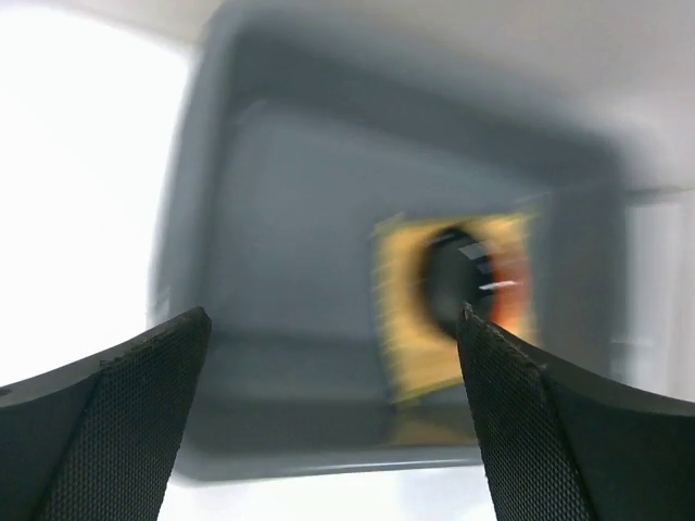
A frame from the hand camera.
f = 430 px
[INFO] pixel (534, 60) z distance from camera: 38.4 cm.
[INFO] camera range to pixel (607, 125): 45.1 cm.
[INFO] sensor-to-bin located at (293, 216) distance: 46.8 cm.
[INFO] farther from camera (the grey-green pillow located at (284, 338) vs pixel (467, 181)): No grey-green pillow visible.
